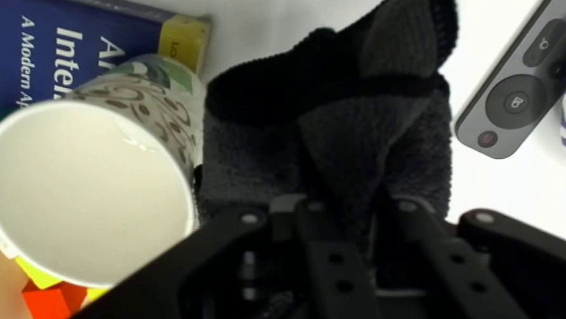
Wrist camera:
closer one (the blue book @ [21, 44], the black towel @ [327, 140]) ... the black towel
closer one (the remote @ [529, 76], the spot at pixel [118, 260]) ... the spot at pixel [118, 260]
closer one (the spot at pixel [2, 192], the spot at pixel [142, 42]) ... the spot at pixel [2, 192]
